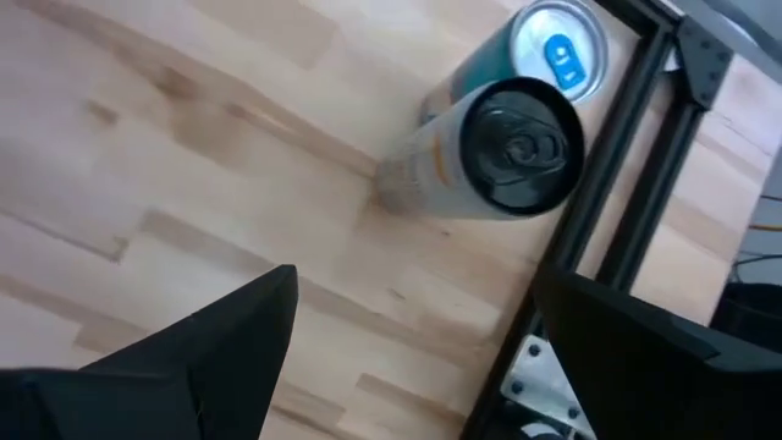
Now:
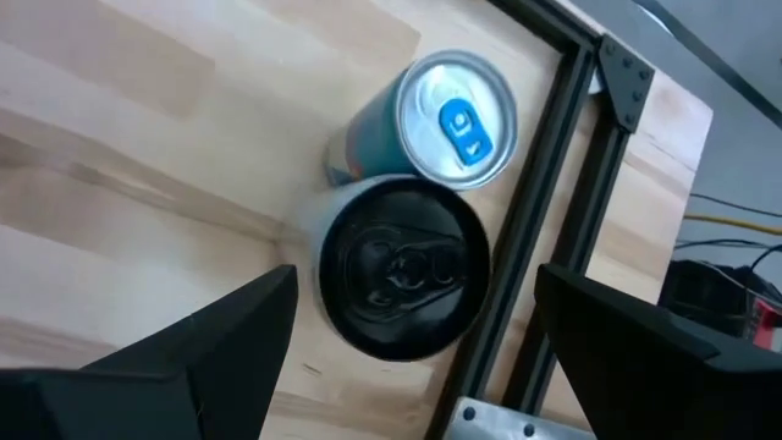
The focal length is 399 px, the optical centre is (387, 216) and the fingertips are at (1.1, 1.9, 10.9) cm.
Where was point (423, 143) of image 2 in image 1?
[530, 66]
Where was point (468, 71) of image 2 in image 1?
[568, 16]
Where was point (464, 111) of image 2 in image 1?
[565, 46]
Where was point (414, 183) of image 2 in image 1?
[529, 83]
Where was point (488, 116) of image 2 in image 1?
[583, 53]
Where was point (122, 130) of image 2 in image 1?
[264, 75]
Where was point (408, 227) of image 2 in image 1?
[523, 115]
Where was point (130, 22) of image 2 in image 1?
out of view
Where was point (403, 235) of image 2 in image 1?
[520, 119]
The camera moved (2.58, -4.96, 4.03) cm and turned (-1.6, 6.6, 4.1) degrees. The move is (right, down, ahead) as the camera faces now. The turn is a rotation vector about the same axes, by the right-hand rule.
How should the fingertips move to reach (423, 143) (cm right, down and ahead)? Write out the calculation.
Same point in image 1: (530, 66)
Lens distortion: small
Without the rotation = (530, 66) rotated by (1.6, -6.6, -4.1) degrees = (470, 50)
Disparity in y = 50 - 143 = -93 px
Pixels from centre = 50 - 216 = -166 px
Depth = (focal length · move down - pixels from centre · move ahead) / disparity = (399 · (-4.96) - (-166) · 4.03) / (-93) = (-1979.04 - (-668.98)) / (-93) = -1310.06 / (-93) = 14.1 cm
Right of the camera = (x - centre x) · depth / focal length = (423 - 387) · 14.1 / 399 = 1.3 cm
Down from the camera = (y - centre y) · depth / focal length = (143 - 216) · 14.1 / 399 = -2.6 cm
Offset = (right, down, depth) - fingertips = (1.3, -2.6, 14.1) - (1.1, 1.9, 10.9) = (0.2, -4.5, 3.2) cm
Is that point where the fingertips would close? no
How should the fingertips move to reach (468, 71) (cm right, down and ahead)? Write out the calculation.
Same point in image 1: (568, 16)
Lens distortion: small
Without the rotation = (568, 16) rotated by (1.6, -6.6, -4.1) degrees = (503, 0)
Disparity in y = 0 - 71 = -71 px
Pixels from centre = 0 - 216 = -216 px
Depth = (focal length · move down - pixels from centre · move ahead) / disparity = (399 · (-4.96) - (-216) · 4.03) / (-71) = (-1979.04 - (-870.48)) / (-71) = -1108.56 / (-71) = 15.6 cm
Right of the camera = (x - centre x) · depth / focal length = (468 - 387) · 15.6 / 399 = 3.2 cm
Down from the camera = (y - centre y) · depth / focal length = (71 - 216) · 15.6 / 399 = -5.7 cm
Offset = (right, down, depth) - fingertips = (3.2, -5.7, 15.6) - (1.1, 1.9, 10.9) = (2.1, -7.6, 4.7) cm
Is that point where the fingertips would close? no
